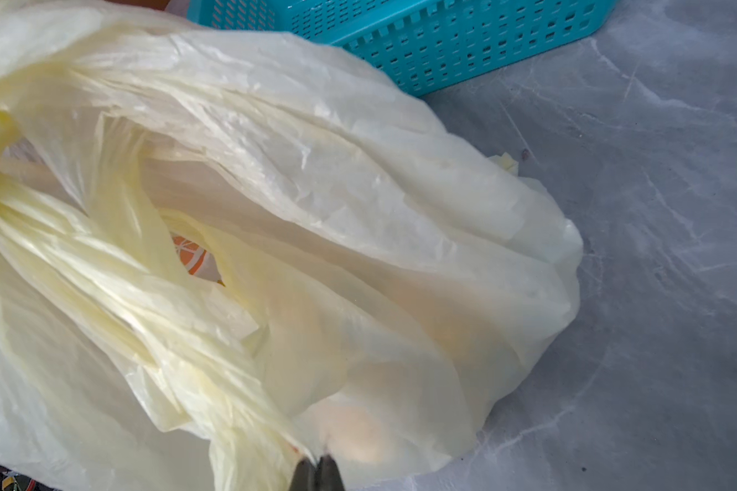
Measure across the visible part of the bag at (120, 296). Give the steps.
Real size ~ 14.3 cm
Opposite edges: (19, 471), (274, 33)
Size in pixels = sqrt((274 - 19)**2 + (471 - 33)**2) = 507 px
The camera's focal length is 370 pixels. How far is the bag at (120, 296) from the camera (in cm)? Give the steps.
Distance = focal length * real size / size in pixels = 370 * 14.3 / 507 = 10.4 cm
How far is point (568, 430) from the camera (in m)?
0.209
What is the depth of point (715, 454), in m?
0.182
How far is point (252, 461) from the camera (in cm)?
9.9
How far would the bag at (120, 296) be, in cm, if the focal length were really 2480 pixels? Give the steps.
Distance = focal length * real size / size in pixels = 2480 * 14.3 / 507 = 69.9 cm
